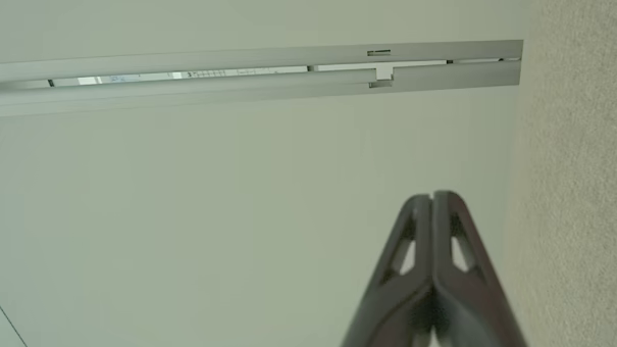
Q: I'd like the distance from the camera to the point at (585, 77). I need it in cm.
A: In camera coordinates, the point at (585, 77) has a depth of 26.1 cm.
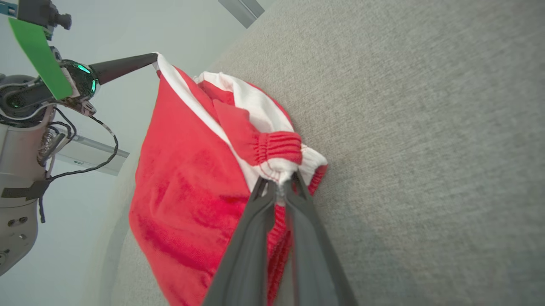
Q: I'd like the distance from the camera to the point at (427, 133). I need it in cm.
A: In camera coordinates, the point at (427, 133) has a depth of 9.1 cm.
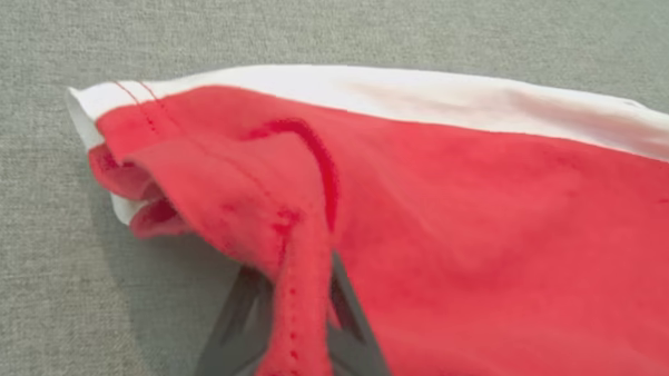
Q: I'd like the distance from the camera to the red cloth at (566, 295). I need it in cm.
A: In camera coordinates, the red cloth at (566, 295) has a depth of 20.8 cm.
